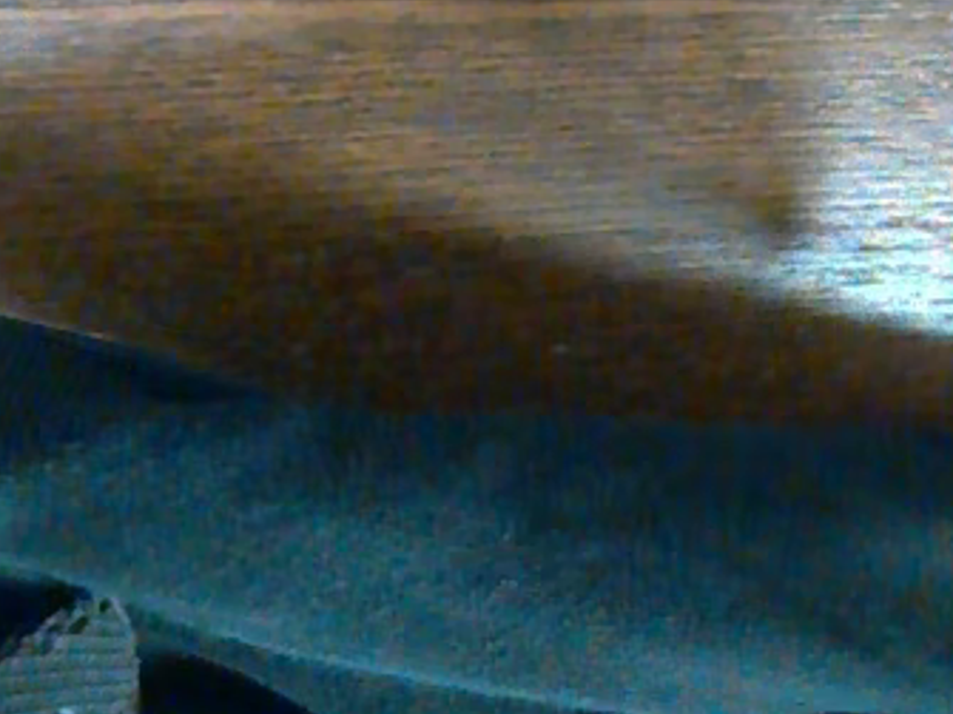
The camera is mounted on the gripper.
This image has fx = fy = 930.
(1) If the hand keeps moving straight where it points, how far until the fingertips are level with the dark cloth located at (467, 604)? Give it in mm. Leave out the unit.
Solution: 12
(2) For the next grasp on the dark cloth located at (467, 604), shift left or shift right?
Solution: left
